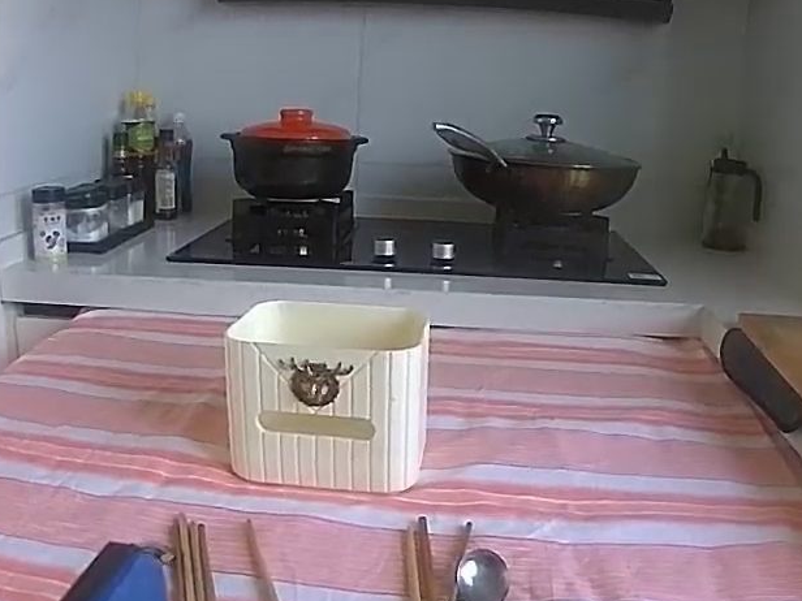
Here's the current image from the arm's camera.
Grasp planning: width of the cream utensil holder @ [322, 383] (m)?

It measures about 0.162 m.

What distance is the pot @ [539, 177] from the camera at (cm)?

That's 120.1 cm.

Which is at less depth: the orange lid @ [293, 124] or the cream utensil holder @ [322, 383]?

Pretty sure it's the cream utensil holder.

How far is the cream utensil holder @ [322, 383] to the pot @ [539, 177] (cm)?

Roughly 67.4 cm.

